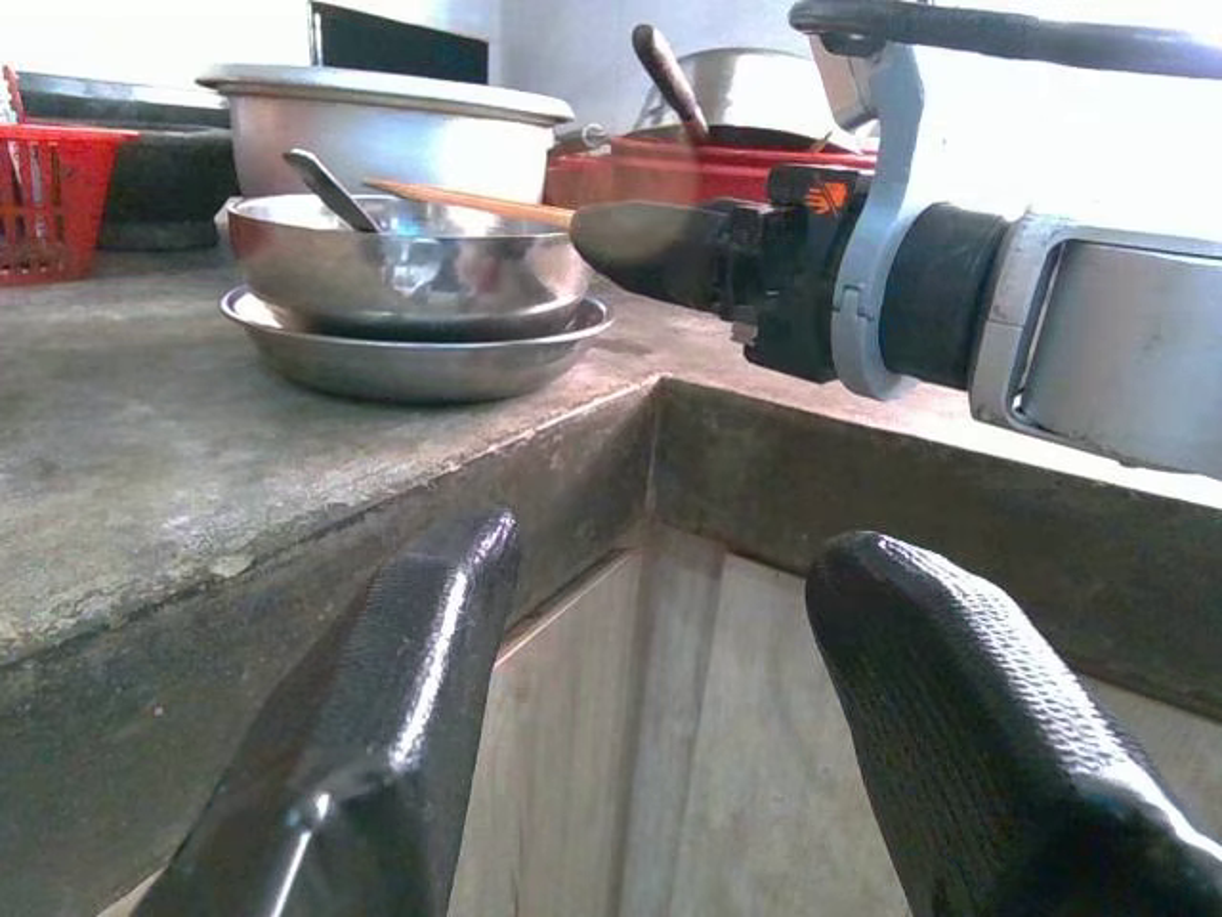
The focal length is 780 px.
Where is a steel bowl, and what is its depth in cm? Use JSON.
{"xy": [447, 272], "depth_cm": 27.2}
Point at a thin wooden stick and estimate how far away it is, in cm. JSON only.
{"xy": [558, 218], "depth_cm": 31.3}
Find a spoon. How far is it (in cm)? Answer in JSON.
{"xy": [316, 176], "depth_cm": 27.2}
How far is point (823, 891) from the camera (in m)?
0.459
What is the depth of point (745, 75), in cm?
65.5
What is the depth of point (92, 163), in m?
0.439
